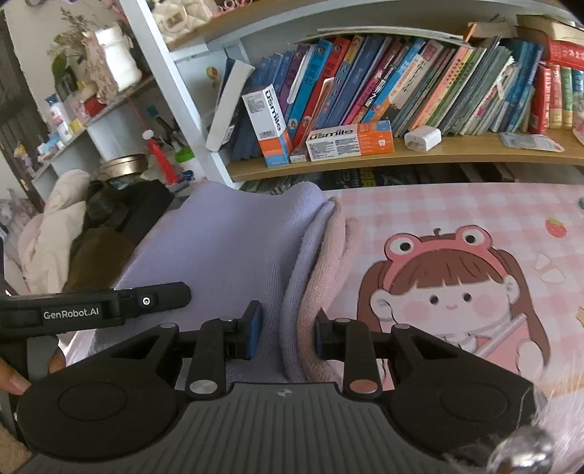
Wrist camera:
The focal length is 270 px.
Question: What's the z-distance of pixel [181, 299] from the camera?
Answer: About 0.162 m.

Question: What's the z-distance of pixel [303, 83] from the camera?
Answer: About 0.418 m.

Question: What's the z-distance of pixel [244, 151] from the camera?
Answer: About 0.554 m.

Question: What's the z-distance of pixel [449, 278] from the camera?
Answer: About 0.252 m.

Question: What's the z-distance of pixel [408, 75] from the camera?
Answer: About 0.350 m.

